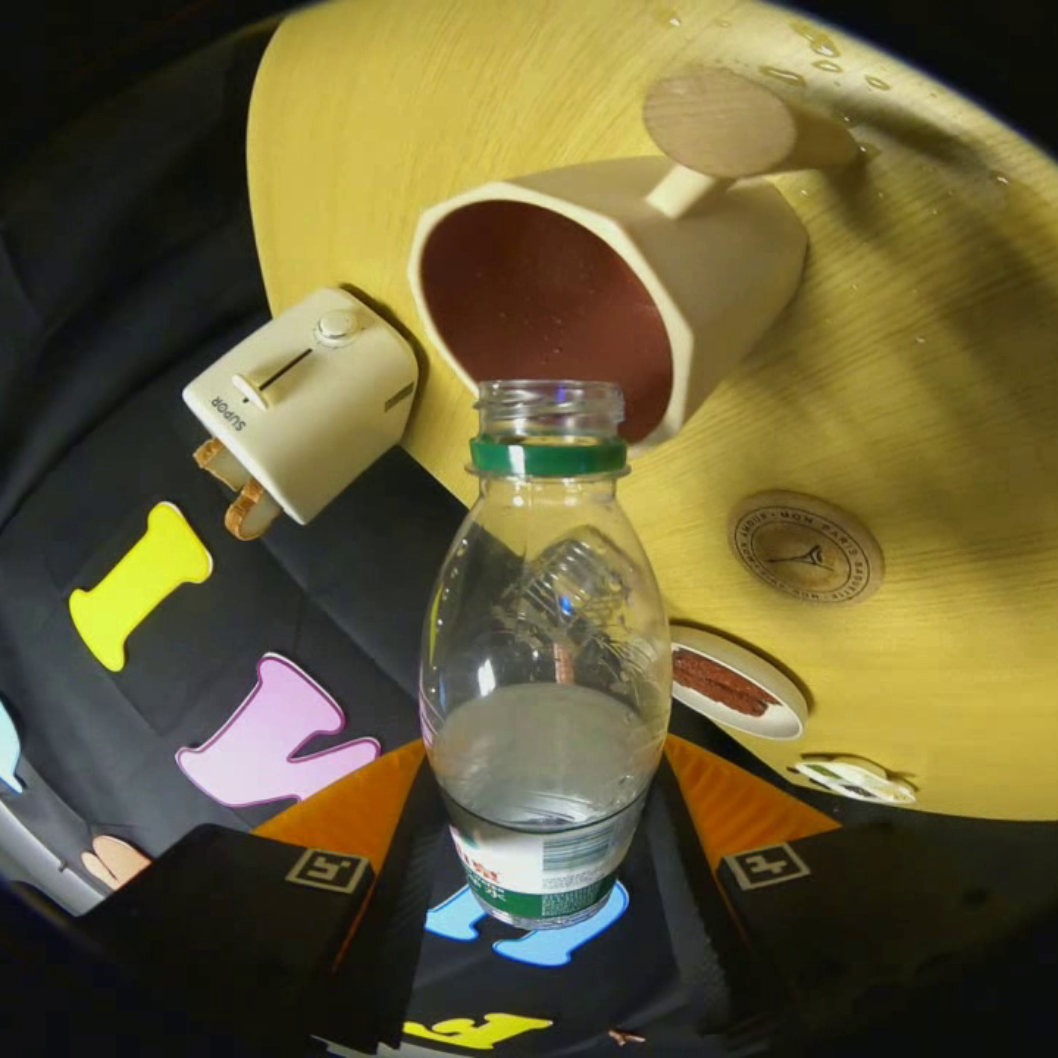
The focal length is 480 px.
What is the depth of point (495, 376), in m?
0.117
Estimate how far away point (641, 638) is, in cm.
9.4
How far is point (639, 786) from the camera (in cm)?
10.0
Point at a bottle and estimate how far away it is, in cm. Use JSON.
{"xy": [548, 626], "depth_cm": 8.7}
